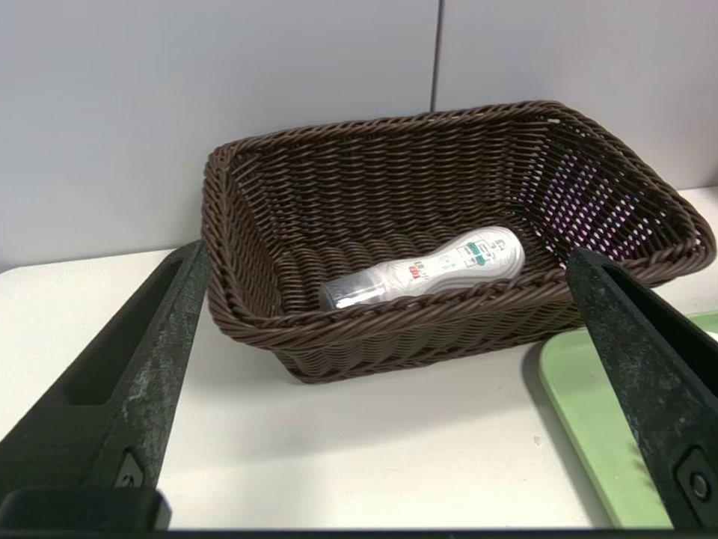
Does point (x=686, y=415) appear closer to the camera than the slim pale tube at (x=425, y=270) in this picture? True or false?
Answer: true
